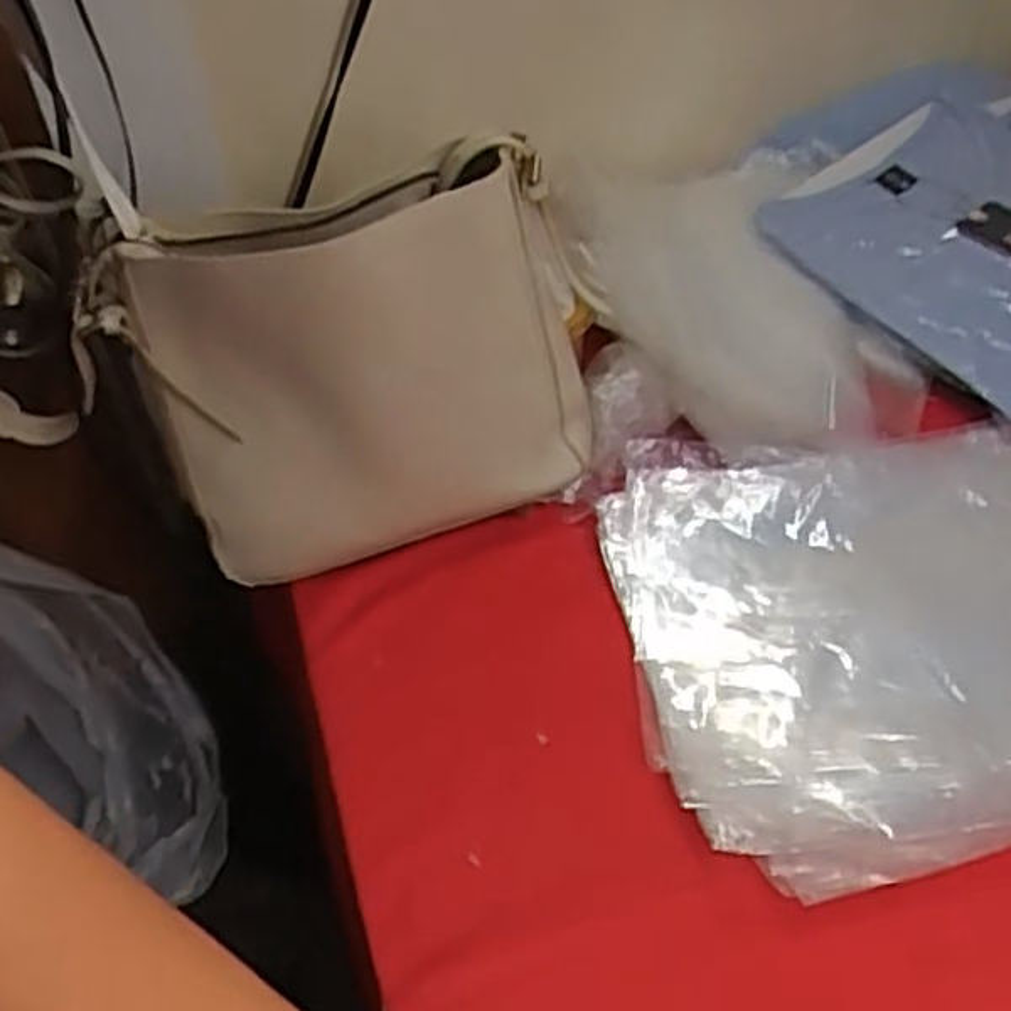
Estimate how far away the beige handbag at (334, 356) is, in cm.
66.9
